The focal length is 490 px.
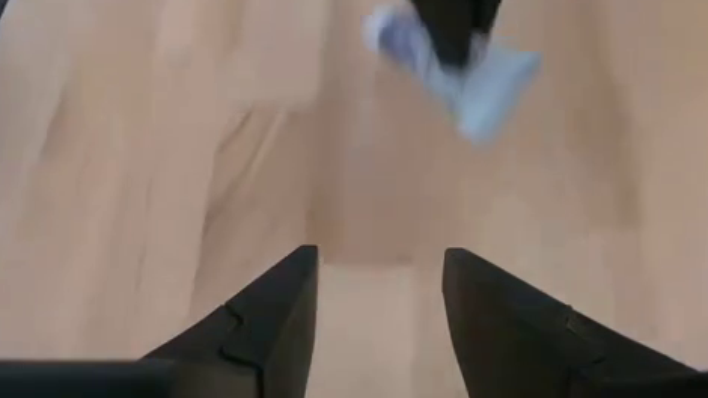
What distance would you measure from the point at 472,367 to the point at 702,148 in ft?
0.61

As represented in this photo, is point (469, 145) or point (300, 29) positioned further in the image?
point (300, 29)

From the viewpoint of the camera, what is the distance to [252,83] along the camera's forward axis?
0.802 feet

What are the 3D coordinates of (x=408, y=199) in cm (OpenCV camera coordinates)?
(2.4, 0.0, 21.4)

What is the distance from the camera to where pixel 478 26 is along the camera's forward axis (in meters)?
0.17

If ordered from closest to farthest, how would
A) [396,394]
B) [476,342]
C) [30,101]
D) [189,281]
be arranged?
1. [476,342]
2. [396,394]
3. [189,281]
4. [30,101]

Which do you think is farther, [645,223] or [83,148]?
[83,148]

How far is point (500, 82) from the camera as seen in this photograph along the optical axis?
0.17m

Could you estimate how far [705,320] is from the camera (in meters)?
0.19

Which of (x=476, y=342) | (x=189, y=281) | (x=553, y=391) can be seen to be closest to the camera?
(x=553, y=391)

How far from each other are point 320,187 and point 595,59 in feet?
0.48

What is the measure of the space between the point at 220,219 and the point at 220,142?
0.04 meters

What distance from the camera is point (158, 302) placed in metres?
0.20

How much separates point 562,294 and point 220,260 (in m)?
0.14

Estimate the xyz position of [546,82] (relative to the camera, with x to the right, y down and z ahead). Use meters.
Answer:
(0.091, -0.055, 0.231)

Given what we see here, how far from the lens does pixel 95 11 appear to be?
0.27 m

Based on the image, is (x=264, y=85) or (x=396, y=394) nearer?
(x=396, y=394)

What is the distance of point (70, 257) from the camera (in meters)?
0.22

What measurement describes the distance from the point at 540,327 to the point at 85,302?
0.654ft

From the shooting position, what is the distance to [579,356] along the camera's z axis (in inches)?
2.44

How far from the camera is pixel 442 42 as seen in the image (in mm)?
174

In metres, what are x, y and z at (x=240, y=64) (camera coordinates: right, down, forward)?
(-0.059, -0.070, 0.250)

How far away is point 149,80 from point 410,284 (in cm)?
16.9
